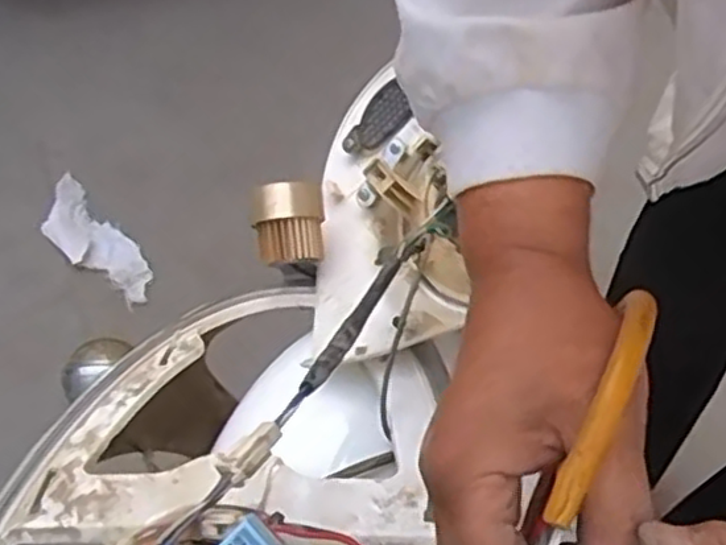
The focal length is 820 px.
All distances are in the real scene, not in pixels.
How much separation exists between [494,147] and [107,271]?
106.3 cm

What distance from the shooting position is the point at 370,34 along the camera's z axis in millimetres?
1623

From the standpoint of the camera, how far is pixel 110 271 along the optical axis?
1.265 metres

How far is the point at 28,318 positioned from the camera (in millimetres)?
1218

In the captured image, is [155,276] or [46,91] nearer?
[155,276]

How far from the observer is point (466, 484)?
25.3 centimetres

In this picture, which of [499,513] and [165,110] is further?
[165,110]

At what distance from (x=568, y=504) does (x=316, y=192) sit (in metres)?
0.418

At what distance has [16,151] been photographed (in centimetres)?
143.4

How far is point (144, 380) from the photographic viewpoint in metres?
0.554

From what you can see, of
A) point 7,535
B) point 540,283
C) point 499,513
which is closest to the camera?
point 499,513

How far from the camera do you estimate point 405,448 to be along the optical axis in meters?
0.477

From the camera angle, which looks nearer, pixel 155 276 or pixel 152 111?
pixel 155 276

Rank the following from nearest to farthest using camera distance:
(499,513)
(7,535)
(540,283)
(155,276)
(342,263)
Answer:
(499,513) < (540,283) < (7,535) < (342,263) < (155,276)

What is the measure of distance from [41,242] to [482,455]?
1182 millimetres

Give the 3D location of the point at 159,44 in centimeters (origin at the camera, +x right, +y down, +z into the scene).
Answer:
(-37.4, -41.7, 153.1)

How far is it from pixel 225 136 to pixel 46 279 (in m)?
0.467

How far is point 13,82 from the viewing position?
1502mm

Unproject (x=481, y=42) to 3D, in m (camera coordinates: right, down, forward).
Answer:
(0.041, -0.080, 0.292)

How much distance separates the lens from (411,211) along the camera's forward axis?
2.189ft

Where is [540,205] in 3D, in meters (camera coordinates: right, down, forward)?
(0.062, -0.023, 0.290)

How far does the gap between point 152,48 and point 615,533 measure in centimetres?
143.6

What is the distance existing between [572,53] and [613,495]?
151 millimetres
